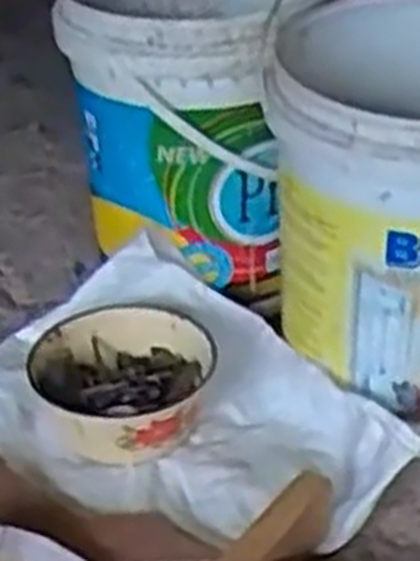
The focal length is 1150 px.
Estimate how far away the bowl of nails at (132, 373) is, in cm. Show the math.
Edge pixels: (25, 368), (215, 368)
Physical size ≈ 19.2 cm
Size in the image = 215 − 25 = 190 px
Distance = focal length × physical size / size in the image = 1150 × 19.2 / 190 = 116.2 cm
